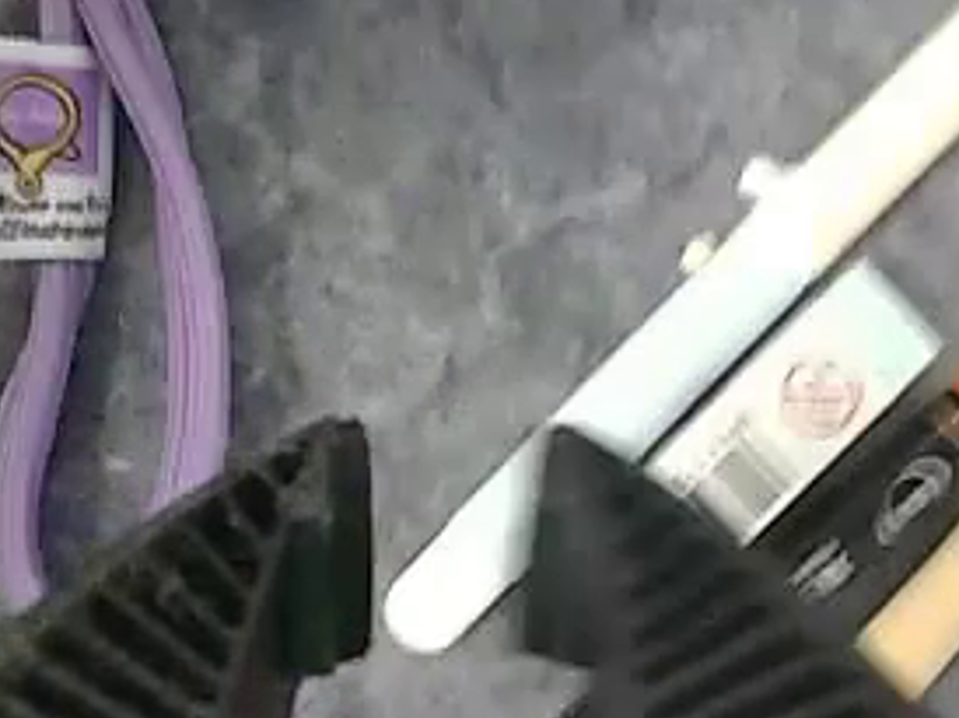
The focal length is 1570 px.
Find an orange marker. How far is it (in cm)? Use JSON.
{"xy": [852, 544], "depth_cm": 20.4}
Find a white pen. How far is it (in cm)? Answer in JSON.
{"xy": [831, 197], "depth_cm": 21.1}
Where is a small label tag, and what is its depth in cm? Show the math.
Pixel: (12, 117)
Endpoints: (8, 40), (8, 257)
Apparent size = 257 - 40 = 217 px
Actual size ~ 3.0 cm
Distance = focal length * actual size / apparent size = 1570 * 3.0 / 217 = 21.7 cm
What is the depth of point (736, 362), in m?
0.208
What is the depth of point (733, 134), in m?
0.219
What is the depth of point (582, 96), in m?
0.219
